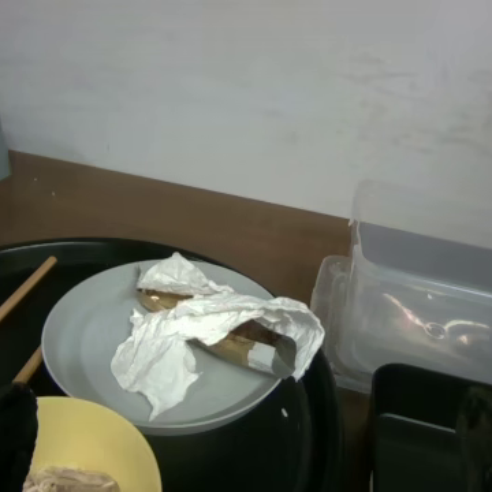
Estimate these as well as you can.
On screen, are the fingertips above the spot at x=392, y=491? Yes.
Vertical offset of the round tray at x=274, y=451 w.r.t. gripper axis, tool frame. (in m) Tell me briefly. 0.163 metres down in the tool frame.
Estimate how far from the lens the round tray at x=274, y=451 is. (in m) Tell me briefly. 0.279 metres from the camera.
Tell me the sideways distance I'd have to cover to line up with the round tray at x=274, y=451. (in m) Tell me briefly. 0.018 metres right, approximately.
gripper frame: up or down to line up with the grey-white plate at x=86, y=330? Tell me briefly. It's down in the gripper's frame.
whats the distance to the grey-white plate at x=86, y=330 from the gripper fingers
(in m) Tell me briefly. The grey-white plate is 0.289 metres away.
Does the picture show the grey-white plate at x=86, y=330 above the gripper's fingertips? Yes.
